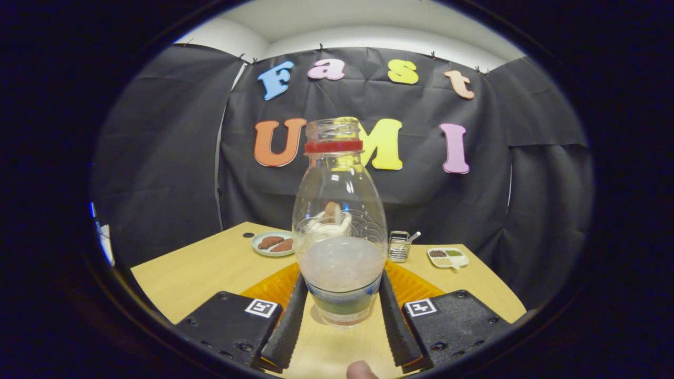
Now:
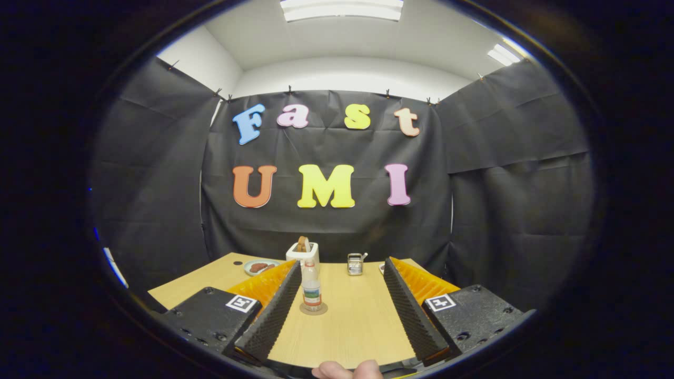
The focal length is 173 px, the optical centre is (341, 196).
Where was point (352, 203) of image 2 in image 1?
[398, 165]
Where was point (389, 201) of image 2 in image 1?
[445, 167]
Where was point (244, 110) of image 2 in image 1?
[271, 68]
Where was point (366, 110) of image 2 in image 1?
[412, 66]
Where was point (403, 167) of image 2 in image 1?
[461, 129]
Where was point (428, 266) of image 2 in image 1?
[478, 253]
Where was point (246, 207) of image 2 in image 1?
[268, 166]
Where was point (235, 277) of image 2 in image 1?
[240, 252]
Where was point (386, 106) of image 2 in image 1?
[434, 66]
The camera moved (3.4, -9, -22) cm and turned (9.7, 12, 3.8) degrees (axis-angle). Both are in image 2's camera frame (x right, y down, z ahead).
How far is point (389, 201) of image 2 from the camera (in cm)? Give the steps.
Same point in image 1: (445, 167)
Lens distortion: too large to triangulate
Depth by eye ≈ 105.0 cm
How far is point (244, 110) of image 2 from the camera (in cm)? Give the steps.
Same point in image 1: (271, 68)
Lens distortion: too large to triangulate
Depth by eye ≈ 114.4 cm
